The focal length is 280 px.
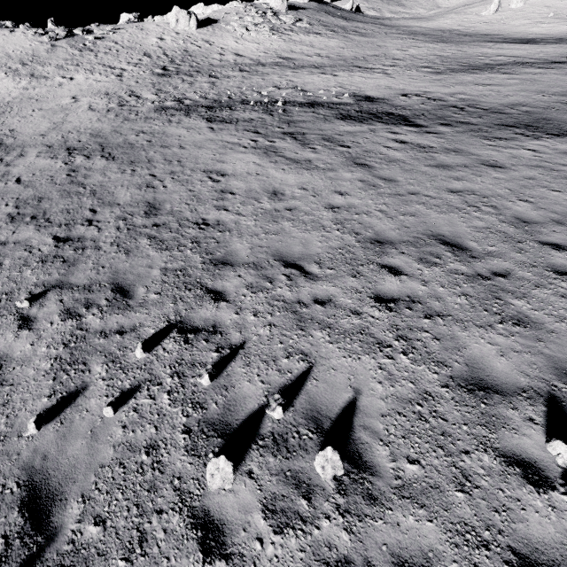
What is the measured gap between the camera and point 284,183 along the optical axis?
10.4m

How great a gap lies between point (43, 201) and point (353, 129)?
14028 millimetres

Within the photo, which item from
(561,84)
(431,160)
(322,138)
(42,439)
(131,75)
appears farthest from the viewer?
(131,75)

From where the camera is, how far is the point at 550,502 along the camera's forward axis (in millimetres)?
3441

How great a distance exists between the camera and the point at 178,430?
4316 mm

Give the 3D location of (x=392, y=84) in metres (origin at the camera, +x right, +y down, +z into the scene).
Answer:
(8.58, -15.73, 22.42)

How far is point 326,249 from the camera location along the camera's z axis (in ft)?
24.3

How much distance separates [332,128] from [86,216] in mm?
12361

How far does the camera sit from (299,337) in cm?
543

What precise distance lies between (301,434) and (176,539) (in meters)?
1.93

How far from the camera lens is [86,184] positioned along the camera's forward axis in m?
11.3

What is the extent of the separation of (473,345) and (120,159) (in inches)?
598

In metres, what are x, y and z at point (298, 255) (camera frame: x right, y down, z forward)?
(0.38, -0.72, 7.29)

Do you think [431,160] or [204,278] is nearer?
[204,278]

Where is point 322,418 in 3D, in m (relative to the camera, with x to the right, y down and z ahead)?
(0.60, 2.06, 4.32)

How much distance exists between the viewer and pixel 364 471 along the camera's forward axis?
12.4 ft

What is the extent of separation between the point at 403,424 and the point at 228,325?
3.52m

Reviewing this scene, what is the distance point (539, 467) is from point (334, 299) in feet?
12.7

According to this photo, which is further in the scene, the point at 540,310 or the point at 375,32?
the point at 375,32

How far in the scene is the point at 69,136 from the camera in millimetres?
16219

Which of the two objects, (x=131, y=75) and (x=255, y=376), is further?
(x=131, y=75)

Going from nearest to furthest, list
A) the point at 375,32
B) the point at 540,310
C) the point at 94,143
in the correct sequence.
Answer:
the point at 540,310 < the point at 94,143 < the point at 375,32

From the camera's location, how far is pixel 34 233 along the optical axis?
346 inches
